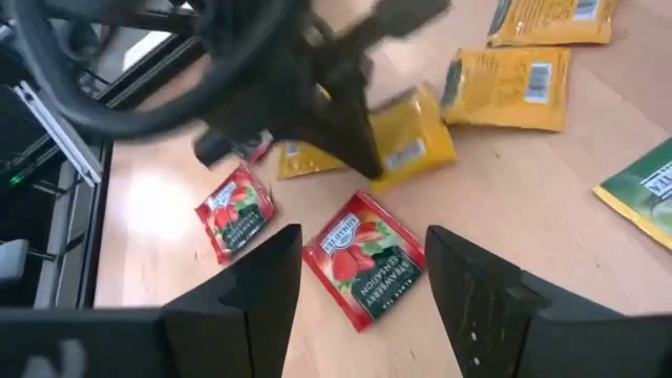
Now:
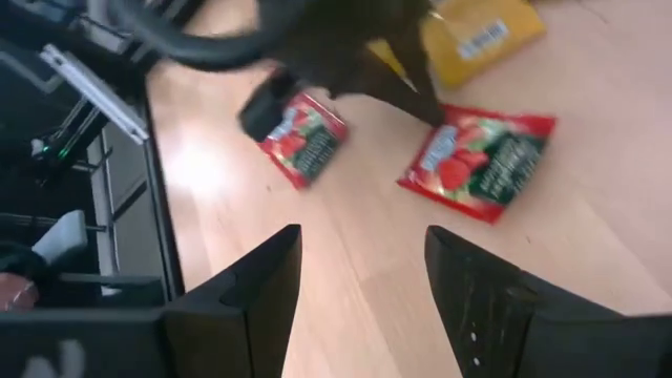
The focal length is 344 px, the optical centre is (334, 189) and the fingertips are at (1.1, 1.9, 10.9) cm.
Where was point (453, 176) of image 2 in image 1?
[342, 269]
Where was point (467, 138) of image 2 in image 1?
[364, 236]
